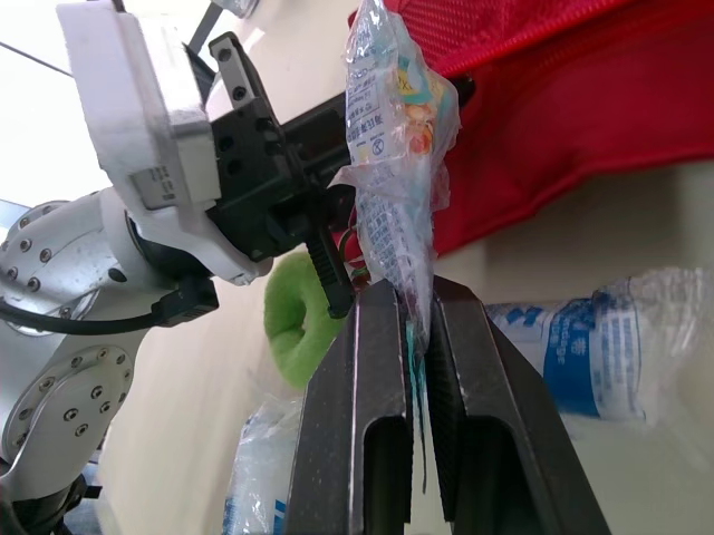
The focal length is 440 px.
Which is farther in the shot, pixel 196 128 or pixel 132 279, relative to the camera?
pixel 132 279

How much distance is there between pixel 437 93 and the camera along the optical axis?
0.345 ft

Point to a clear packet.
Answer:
(394, 124)

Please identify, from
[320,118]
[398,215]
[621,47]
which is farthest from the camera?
[320,118]

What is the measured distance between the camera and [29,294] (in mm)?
178

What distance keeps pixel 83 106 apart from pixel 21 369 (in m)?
0.136

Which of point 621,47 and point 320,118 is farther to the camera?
point 320,118

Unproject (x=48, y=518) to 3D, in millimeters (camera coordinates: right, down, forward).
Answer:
(-164, 133, 224)

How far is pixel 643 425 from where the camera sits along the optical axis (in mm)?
100

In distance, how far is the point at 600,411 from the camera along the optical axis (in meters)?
0.108

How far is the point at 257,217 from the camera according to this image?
0.161 meters

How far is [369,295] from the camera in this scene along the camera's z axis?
8.1 centimetres

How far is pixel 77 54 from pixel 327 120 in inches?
3.21

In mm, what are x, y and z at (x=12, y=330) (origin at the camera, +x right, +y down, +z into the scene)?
(-149, 27, 183)

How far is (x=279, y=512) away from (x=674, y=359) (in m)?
0.174

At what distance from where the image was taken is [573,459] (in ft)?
0.184

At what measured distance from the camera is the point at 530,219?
0.466ft

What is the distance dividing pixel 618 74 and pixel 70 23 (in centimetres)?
14.7
